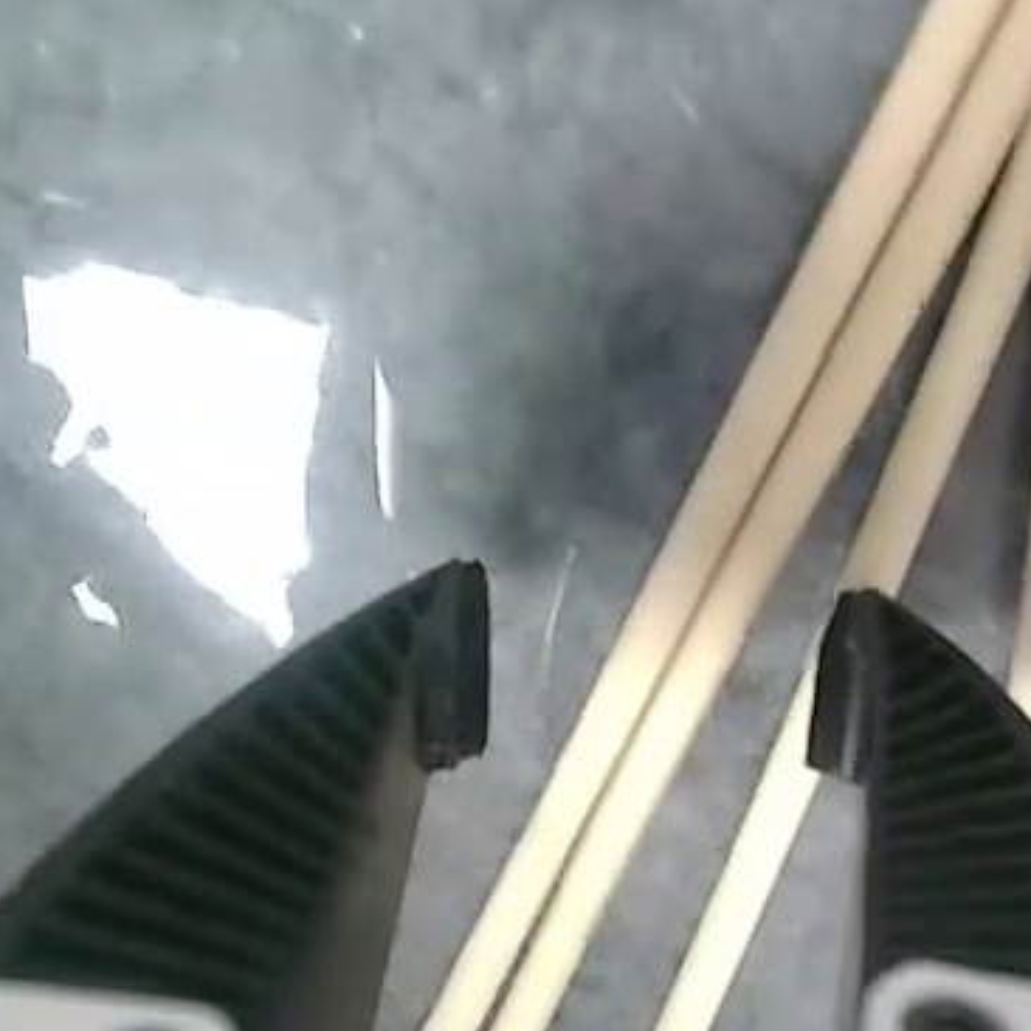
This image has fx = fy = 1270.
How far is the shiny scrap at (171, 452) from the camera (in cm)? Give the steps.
Physical size ~ 2.5 cm
Opposite edges: (53, 443), (308, 463)
Size in the image = sqrt((308 - 53)**2 + (463 - 443)**2) = 256 px
Distance = focal length * physical size / size in the image = 1270 * 2.5 / 256 = 12.4 cm
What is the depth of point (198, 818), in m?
0.091
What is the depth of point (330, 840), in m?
0.091
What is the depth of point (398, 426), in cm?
11.9
